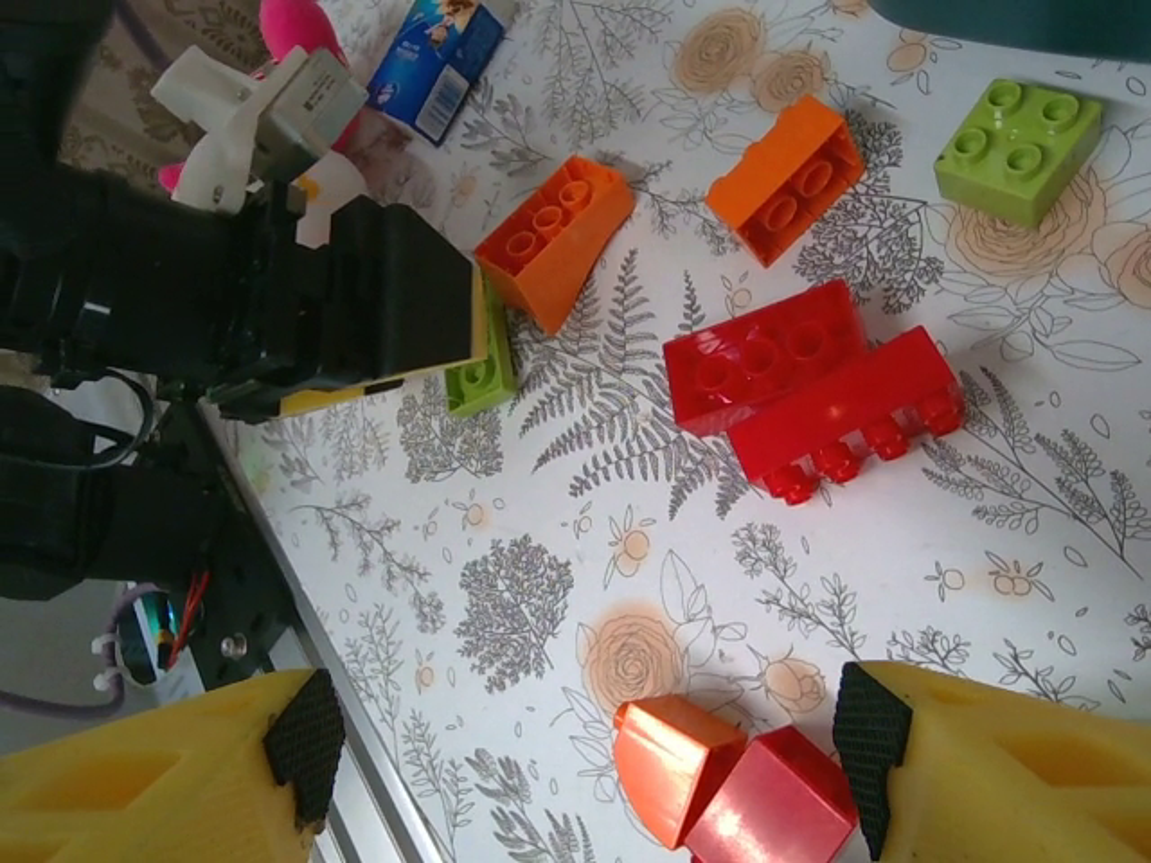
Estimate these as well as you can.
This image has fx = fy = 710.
How far into the scene is the blue packet at (445, 54), counting from the camera?
about 0.36 m
Set the gripper width for the small orange lego at (678, 770): how wide is it?
about 0.03 m
For the log: distance between the blue packet at (445, 54) and the small orange lego at (678, 770)?
about 0.35 m
I want to know how far the small orange lego at (678, 770) is from the camera.
about 0.20 m
